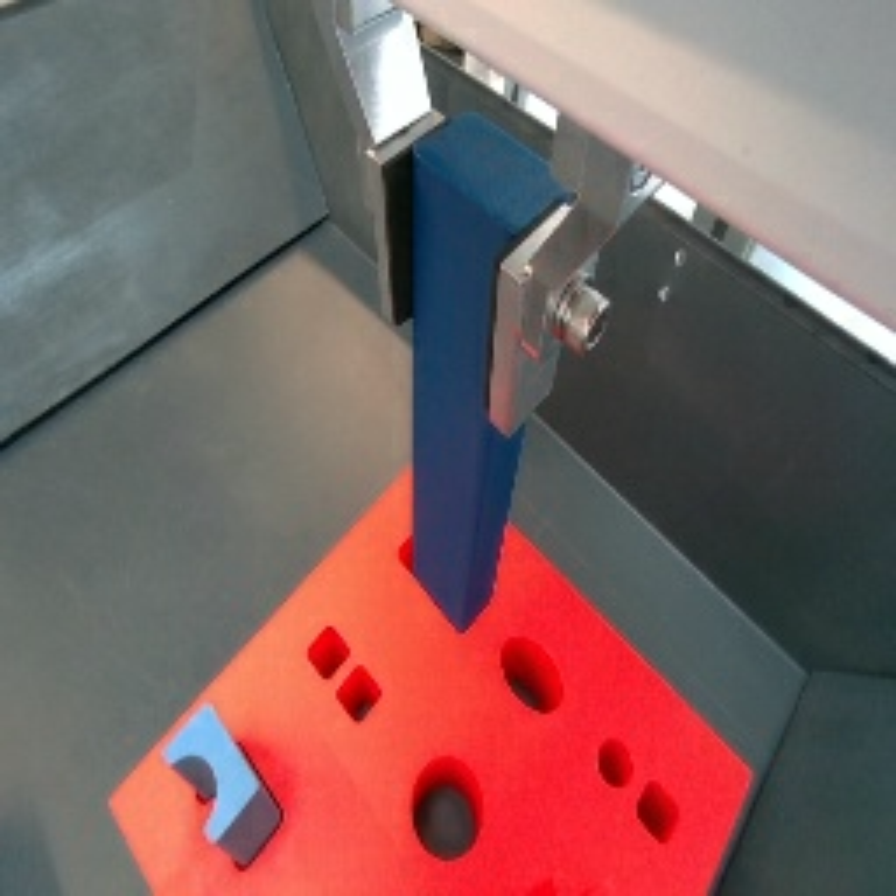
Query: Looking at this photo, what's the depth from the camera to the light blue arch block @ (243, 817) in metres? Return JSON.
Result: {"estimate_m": 0.224}
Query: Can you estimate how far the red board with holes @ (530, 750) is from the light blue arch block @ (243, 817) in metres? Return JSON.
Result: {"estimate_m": 0.141}
